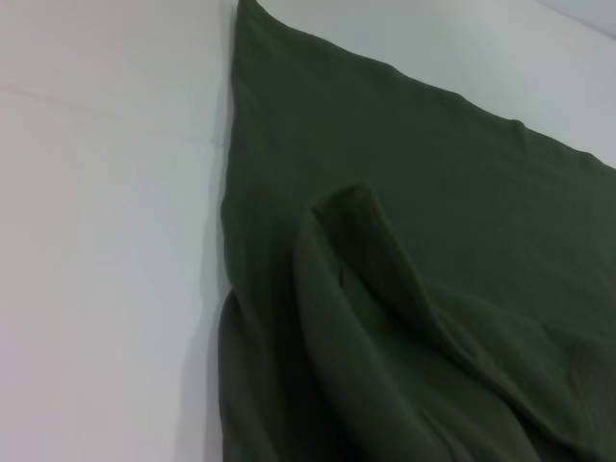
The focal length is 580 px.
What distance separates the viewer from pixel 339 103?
0.407 m

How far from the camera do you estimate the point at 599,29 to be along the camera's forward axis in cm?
96.3

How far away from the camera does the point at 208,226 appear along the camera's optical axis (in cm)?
27.2

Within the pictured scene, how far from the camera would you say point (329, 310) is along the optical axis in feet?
0.818

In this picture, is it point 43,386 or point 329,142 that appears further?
point 329,142

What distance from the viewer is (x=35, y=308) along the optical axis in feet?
0.680

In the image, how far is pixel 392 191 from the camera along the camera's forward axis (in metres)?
0.360

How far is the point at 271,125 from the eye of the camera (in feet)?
1.157

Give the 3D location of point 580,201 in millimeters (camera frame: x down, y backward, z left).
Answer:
(-26, -466, -220)

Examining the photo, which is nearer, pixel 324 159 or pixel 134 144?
pixel 134 144

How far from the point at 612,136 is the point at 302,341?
513 millimetres

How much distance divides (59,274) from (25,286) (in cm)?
1.3

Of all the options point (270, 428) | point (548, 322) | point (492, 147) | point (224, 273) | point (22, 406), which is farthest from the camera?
point (492, 147)

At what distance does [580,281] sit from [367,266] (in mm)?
172

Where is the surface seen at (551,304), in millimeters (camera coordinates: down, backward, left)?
(42, -352, -149)

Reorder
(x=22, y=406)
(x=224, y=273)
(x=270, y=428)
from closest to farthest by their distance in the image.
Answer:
(x=22, y=406)
(x=270, y=428)
(x=224, y=273)

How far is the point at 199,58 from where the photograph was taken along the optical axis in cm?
37.2

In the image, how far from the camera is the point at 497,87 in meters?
0.570

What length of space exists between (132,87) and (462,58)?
37.6cm

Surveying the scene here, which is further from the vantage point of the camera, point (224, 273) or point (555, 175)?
point (555, 175)

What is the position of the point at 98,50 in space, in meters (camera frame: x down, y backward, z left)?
(-0.104, -0.332, 0.113)

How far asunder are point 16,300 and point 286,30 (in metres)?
0.307

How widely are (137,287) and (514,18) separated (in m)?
0.712
